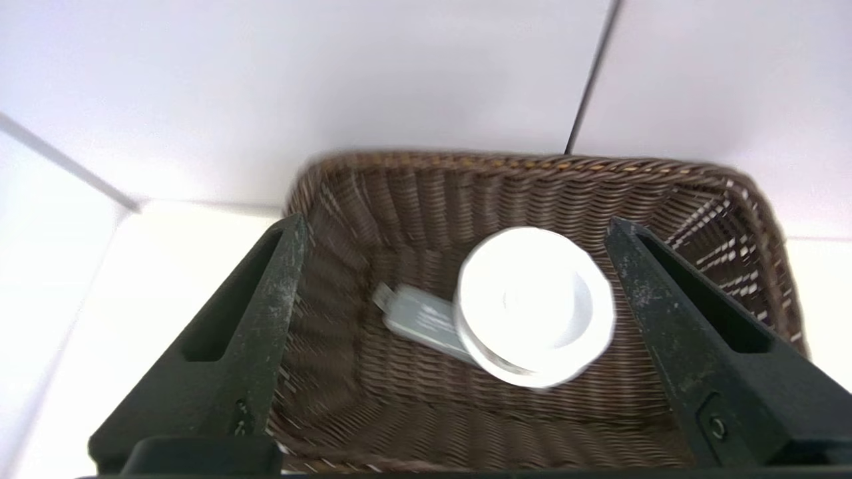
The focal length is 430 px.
- How wide do my fingers need to spread to hold the white round container?
1. 5.7 centimeters 2. 3.0 centimeters 3. 10.7 centimeters
- 3
- Please report the distance between the lens and the white round container.
1. 30.1 centimeters 2. 45.9 centimeters
- 1
